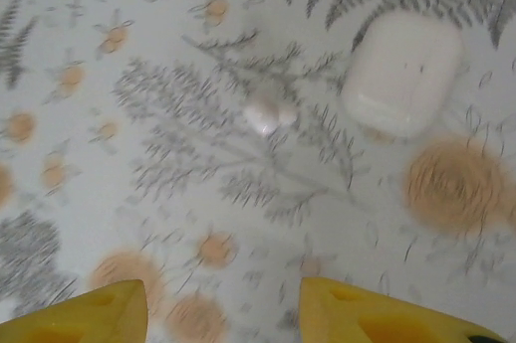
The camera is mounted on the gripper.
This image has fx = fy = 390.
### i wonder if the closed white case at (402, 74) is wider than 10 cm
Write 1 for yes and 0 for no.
0

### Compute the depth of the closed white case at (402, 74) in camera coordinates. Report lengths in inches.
The camera is 6.9 in from the closed white case at (402, 74).

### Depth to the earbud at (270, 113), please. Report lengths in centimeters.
Maybe 20.6 cm.

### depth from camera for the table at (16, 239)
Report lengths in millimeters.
The depth is 224 mm.

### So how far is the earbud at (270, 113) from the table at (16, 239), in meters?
I get 0.162 m.

